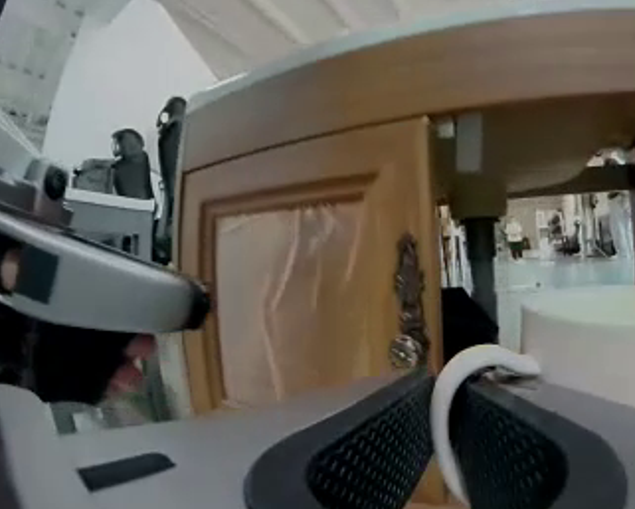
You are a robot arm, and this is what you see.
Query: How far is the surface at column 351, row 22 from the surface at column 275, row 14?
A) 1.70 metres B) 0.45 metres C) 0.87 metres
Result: A
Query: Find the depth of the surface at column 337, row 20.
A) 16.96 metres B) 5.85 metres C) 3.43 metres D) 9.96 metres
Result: B
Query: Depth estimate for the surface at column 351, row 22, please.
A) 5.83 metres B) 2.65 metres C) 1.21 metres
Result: A
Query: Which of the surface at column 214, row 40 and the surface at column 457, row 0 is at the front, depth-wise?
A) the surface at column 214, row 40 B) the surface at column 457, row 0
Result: B
